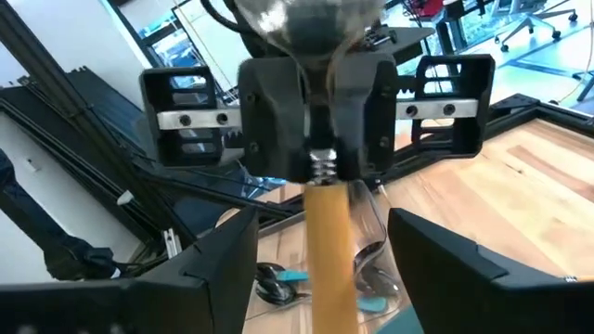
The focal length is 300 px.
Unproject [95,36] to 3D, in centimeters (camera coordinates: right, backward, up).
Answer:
(-194.0, -277.8, 121.5)

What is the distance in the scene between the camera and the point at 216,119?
17.1 cm

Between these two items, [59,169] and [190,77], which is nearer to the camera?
[190,77]

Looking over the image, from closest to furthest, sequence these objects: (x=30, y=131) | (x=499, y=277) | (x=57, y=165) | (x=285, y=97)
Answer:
(x=499, y=277) < (x=285, y=97) < (x=30, y=131) < (x=57, y=165)

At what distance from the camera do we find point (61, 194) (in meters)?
2.412

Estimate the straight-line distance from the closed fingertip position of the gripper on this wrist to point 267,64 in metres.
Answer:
0.083

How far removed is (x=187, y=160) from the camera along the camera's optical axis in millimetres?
179

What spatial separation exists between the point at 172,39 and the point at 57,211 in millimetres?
1919

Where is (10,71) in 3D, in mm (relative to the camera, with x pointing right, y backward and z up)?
(-2246, -2293, 728)

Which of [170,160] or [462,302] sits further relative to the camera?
[170,160]

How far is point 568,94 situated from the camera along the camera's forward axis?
1.930m

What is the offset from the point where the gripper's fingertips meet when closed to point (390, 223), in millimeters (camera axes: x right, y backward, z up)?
(20, 5, -1)

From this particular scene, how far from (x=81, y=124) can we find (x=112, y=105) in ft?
8.371

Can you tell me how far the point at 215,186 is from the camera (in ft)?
1.987

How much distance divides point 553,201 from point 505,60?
9.849 feet

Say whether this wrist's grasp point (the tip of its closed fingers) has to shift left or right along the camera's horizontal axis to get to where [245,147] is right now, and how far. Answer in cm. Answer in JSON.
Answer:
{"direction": "left", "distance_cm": 4.0}

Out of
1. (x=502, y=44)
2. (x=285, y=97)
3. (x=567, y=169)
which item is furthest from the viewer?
(x=502, y=44)

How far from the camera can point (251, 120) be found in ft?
0.500

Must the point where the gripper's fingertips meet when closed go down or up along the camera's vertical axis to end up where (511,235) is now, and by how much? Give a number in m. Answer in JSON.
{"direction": "down", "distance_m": 0.068}

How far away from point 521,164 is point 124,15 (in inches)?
140.52

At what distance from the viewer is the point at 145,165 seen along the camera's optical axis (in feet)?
1.855

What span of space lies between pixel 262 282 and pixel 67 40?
10.881ft

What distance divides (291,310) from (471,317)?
1.355ft

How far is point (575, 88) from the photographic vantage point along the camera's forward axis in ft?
6.375

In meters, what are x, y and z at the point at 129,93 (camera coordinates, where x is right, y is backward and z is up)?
(-1.741, -2.998, 0.738)

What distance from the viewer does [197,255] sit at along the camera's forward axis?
6.7cm

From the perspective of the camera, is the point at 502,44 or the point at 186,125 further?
the point at 502,44
